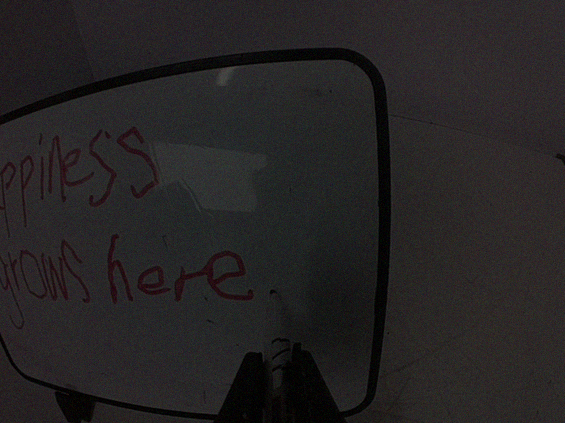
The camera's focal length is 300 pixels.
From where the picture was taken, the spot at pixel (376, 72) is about 12.1 centimeters away.
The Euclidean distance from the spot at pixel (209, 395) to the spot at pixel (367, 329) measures 10.4 centimeters.
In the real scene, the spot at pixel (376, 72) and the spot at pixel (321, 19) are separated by 41.0 centimeters, point to point.
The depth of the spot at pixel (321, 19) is 43.6 centimeters.
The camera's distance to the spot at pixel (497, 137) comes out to 45.3 centimeters.
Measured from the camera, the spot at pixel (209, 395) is 16.1 centimeters away.
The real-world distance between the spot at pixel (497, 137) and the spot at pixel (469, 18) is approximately 22.7 centimeters.
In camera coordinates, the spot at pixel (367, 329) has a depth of 14.7 centimeters.
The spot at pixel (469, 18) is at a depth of 33.9 centimeters.
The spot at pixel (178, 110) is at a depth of 12.8 centimeters.
